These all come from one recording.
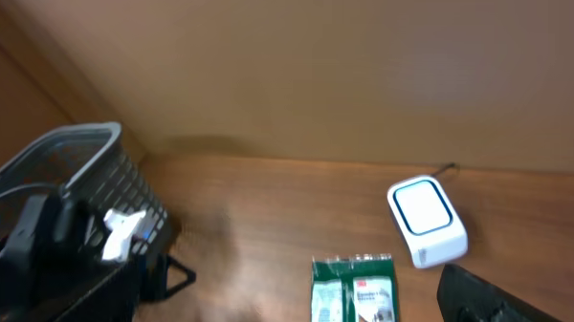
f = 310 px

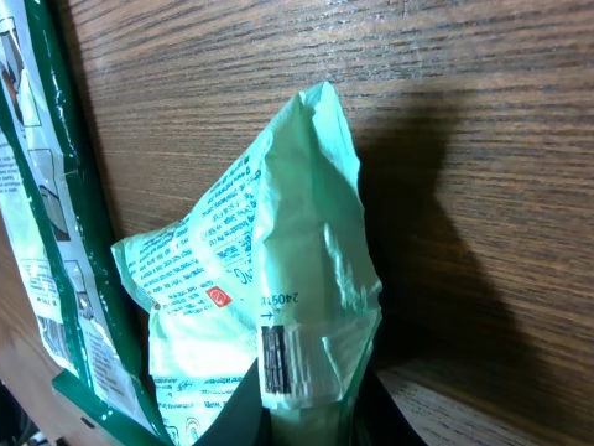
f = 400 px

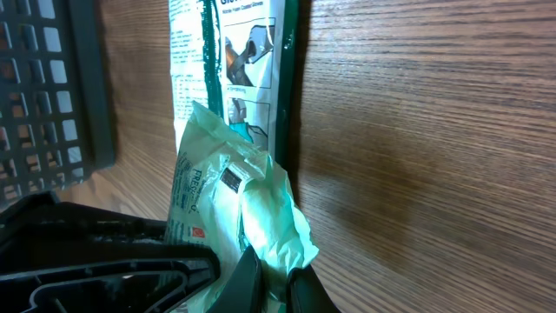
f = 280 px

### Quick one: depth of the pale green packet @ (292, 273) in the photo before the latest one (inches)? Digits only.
2.6

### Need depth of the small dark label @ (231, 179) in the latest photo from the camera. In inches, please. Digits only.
4.2

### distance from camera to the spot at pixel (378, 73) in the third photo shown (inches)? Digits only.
5.4

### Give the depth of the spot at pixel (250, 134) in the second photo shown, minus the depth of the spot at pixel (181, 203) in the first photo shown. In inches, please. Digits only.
-28.4

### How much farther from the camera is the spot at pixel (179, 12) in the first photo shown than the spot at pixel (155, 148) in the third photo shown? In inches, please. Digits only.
10.7

